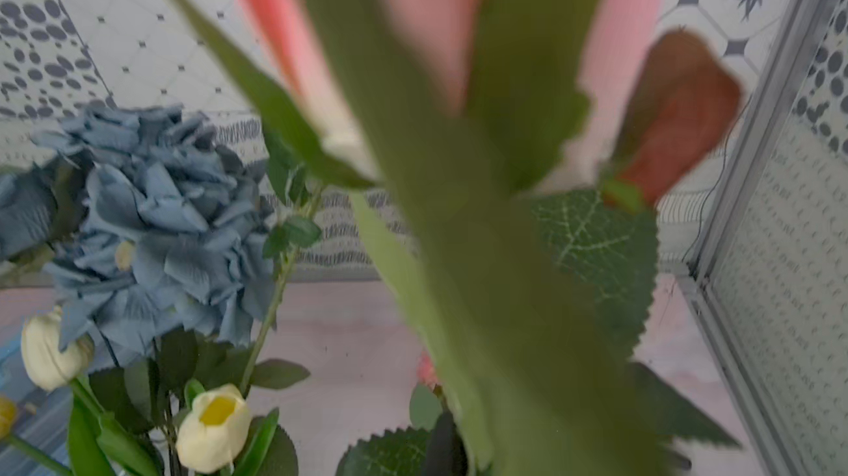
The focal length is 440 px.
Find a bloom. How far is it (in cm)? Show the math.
Location: (214, 426)
Opposite edges: (188, 414), (245, 444)
Span in the image = sqrt((245 - 188)^2 + (444 - 414)^2) = 64 px
Physical span ≈ 3.2 cm
Depth = focal length * physical span / span in the image = 440 * 3.2 / 64 = 22.0 cm
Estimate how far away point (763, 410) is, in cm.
54.1
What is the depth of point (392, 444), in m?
0.098
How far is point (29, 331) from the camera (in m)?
0.274
